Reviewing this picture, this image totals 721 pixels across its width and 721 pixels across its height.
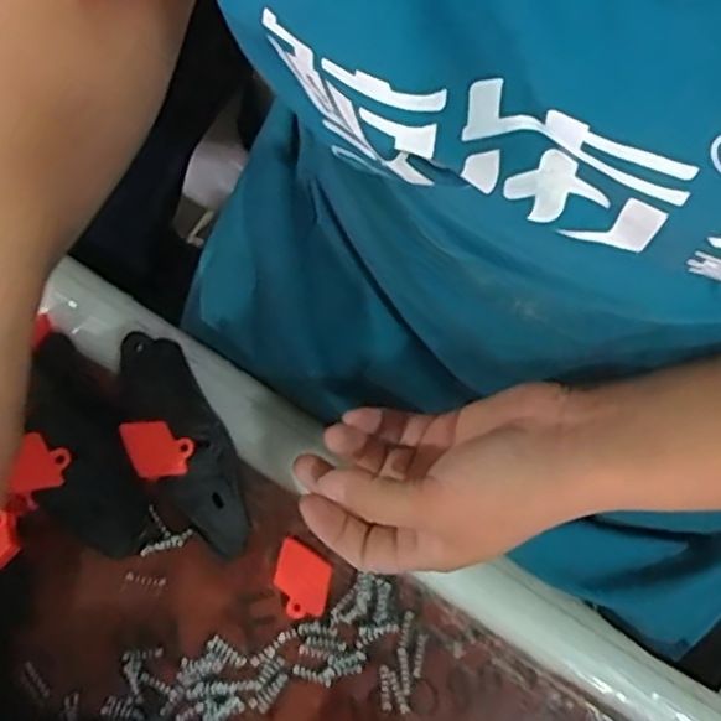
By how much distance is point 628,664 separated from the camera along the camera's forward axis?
397 millimetres

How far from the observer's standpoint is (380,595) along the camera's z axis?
0.412 meters

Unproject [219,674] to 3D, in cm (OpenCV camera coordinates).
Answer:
(-7.7, 17.1, 40.8)

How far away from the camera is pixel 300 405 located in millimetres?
436

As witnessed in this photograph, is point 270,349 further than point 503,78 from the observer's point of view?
Yes

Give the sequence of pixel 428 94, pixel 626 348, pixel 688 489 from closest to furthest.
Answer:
pixel 428 94 → pixel 688 489 → pixel 626 348

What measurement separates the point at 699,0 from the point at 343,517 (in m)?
0.254

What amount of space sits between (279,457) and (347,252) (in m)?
0.123

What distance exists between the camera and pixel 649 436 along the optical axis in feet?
0.962

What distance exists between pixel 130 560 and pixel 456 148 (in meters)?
0.317

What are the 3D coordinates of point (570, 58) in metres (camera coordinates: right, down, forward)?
(0.053, -0.076, 0.188)

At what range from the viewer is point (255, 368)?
45.0 cm

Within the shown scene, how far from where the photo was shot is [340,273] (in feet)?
1.401

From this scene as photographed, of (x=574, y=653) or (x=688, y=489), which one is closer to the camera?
(x=688, y=489)

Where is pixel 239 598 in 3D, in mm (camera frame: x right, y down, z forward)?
(-67, 133, 418)

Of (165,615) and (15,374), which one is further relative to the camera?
(165,615)

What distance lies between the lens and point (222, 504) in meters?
0.404

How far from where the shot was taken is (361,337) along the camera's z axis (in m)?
0.424

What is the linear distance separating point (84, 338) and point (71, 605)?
0.152 m

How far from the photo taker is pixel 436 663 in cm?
40.7

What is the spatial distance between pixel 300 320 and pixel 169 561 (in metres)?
0.155

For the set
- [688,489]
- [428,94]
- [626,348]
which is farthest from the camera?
[626,348]

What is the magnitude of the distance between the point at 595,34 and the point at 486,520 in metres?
0.184
